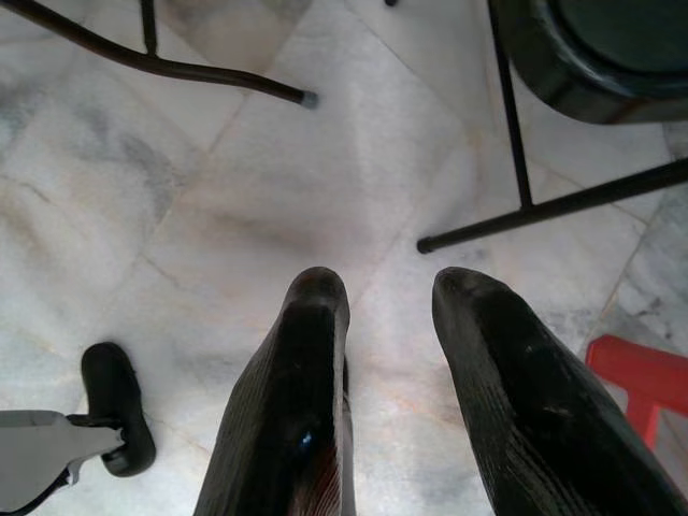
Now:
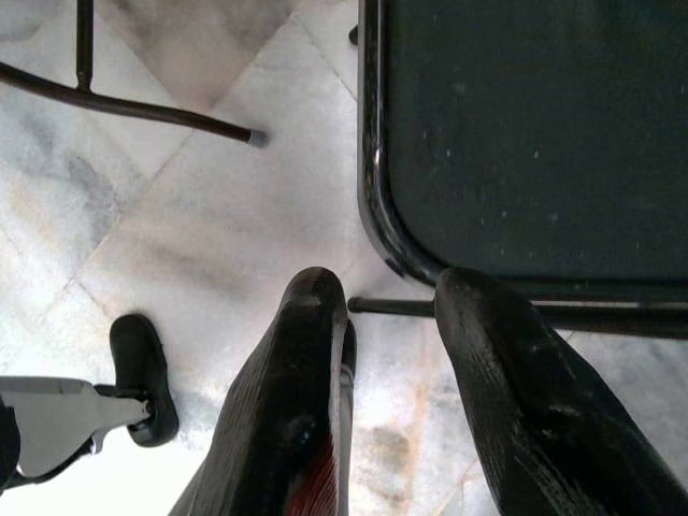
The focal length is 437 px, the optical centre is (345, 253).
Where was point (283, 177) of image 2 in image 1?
[337, 135]
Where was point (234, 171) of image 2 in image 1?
[289, 134]
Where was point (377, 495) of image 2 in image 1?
hidden
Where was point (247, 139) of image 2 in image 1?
[301, 100]
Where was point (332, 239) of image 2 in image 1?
[392, 187]
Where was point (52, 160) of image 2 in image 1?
[107, 144]
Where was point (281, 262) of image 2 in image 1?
[345, 215]
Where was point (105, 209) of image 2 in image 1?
[166, 184]
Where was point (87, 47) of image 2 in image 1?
[151, 17]
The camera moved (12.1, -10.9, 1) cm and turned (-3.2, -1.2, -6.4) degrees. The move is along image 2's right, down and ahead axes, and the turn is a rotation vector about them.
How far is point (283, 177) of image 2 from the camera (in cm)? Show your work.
Match in image 1: (337, 135)
Lens distortion: small
Corrected for the turn = (337, 135) rotated by (3.2, 1.2, 6.4) degrees = (361, 109)
Shift in x = 361 - 283 = 78 px
Pixels from centre = 361 - 345 = 16 px
Depth = (focal length * move right - pixels from centre * move ahead) / shift = (437 * 12.1 - 16 * 1) / 78 = (5287.7 - 16) / 78 = 5271.7 / 78 = 67.6 cm
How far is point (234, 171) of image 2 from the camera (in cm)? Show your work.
Match in image 1: (289, 134)
Lens distortion: small
Corrected for the turn = (289, 134) rotated by (3.2, 1.2, 6.4) degrees = (313, 103)
Shift in x = 313 - 234 = 79 px
Pixels from centre = 313 - 345 = -32 px
Depth = (focal length * move right - pixels from centre * move ahead) / shift = (437 * 12.1 - (-32) * 1) / 79 = (5287.7 - (-32)) / 79 = 5319.7 / 79 = 67.3 cm
